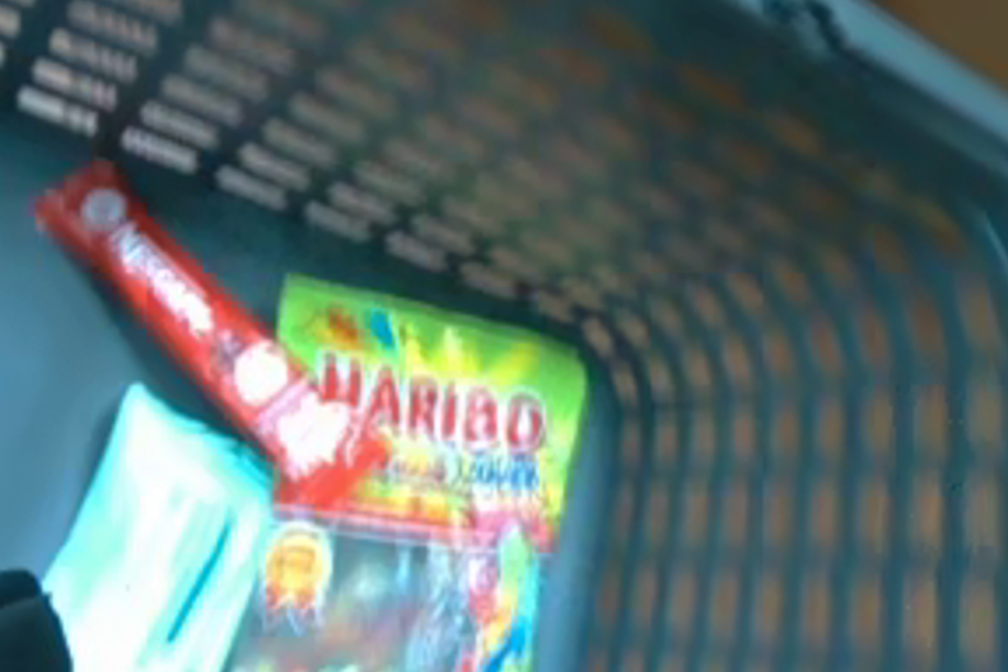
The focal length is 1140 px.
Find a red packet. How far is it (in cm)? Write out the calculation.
Location: (313, 428)
Edges: (51, 189), (351, 489)
Span in the image = √((351 − 51)² + (489 − 189)²) = 424 px
Actual span ≈ 15.5 cm
Distance = focal length × actual span ÷ span in the image = 1140 × 15.5 ÷ 424 = 41.7 cm
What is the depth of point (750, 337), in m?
0.478
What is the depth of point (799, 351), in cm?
46.5
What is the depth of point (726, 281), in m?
0.455
